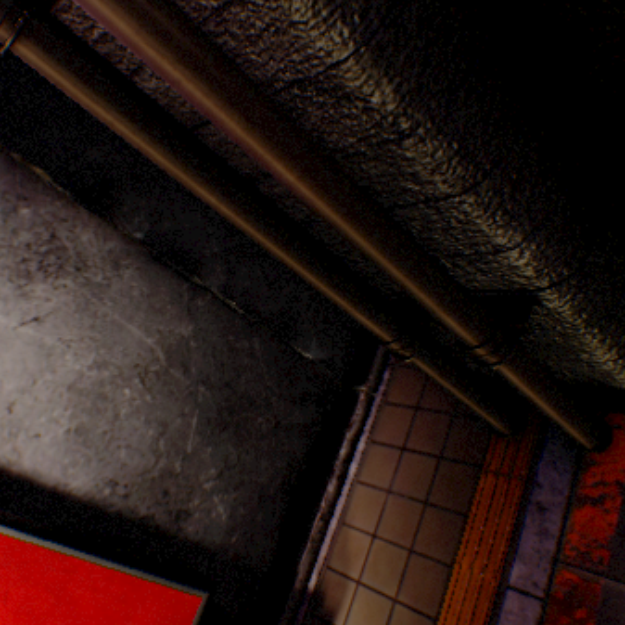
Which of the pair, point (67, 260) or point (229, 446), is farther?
point (229, 446)

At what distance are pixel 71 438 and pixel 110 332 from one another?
2.29 ft

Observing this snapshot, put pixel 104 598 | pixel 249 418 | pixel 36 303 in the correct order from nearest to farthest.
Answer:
pixel 104 598
pixel 36 303
pixel 249 418

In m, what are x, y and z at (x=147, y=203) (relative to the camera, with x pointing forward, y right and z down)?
(3.89, -1.12, -0.74)

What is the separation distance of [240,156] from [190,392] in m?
1.87

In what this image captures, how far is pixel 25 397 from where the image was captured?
3372mm

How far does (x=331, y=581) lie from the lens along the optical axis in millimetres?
4554

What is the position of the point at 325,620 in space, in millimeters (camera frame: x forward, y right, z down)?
(4419, 76, 2264)

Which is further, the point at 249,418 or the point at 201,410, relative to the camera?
the point at 249,418

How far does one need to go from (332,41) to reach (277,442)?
10.7 feet

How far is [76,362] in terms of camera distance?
357 centimetres

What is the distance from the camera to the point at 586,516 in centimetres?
368

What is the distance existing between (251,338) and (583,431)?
2.26 metres

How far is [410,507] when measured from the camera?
444 centimetres

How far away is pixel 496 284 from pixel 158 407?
2274 mm

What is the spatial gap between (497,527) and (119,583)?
2.37 m

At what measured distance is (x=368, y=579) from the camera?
4364 millimetres

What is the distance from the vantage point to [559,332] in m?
3.39

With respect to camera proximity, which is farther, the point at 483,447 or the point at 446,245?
the point at 483,447

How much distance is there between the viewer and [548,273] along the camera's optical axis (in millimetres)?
2952

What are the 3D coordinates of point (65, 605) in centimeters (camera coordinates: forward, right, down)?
(287, -124, 146)

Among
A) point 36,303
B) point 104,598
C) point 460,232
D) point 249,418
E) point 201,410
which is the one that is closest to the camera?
point 460,232

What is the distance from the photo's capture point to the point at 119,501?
3758 mm
